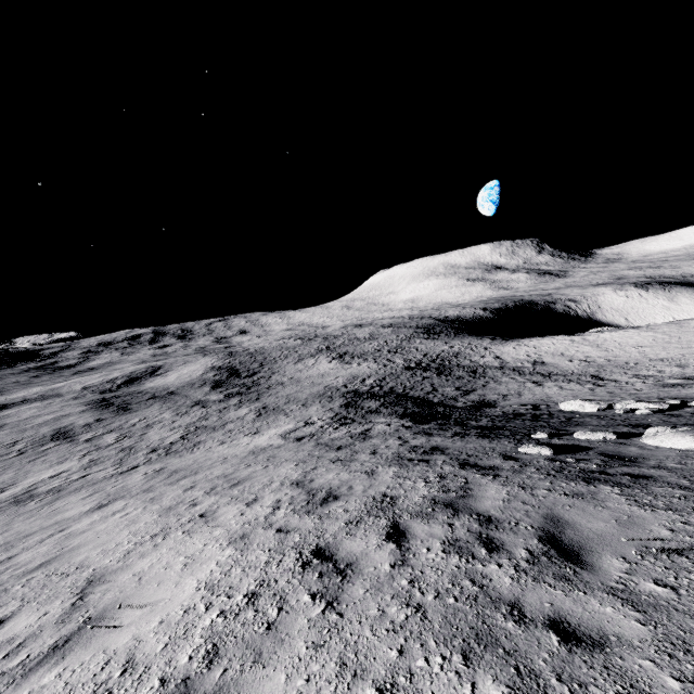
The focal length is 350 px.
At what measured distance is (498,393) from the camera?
26953 millimetres

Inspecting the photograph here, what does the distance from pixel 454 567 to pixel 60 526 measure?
453 inches

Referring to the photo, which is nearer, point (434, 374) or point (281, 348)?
point (434, 374)

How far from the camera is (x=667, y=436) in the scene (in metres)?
7.19

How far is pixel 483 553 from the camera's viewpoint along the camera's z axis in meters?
3.99

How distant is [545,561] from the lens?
144 inches

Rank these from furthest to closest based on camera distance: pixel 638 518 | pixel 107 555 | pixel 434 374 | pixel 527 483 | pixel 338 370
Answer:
pixel 338 370, pixel 434 374, pixel 107 555, pixel 527 483, pixel 638 518

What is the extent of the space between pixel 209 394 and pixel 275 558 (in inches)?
1663

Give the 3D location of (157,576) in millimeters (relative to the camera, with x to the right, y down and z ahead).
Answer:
(-2786, 3377, 5109)

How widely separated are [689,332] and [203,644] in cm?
4678

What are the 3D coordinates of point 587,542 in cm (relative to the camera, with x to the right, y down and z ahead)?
(269, 219, 389)

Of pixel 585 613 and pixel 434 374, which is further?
pixel 434 374

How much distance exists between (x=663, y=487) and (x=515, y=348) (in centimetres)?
4507

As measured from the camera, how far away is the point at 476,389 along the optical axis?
29.4 metres

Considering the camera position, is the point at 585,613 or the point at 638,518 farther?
the point at 638,518

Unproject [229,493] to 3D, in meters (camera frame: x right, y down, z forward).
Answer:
(-3.04, 3.80, 8.98)

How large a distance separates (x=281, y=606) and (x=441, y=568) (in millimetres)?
1766

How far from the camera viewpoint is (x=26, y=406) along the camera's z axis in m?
50.3

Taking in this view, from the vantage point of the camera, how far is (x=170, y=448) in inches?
823

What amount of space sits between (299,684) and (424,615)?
1.18m

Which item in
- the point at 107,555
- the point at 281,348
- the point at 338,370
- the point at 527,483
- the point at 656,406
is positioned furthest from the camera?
the point at 281,348

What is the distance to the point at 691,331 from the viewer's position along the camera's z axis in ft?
112

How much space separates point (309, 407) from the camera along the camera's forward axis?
1128 inches
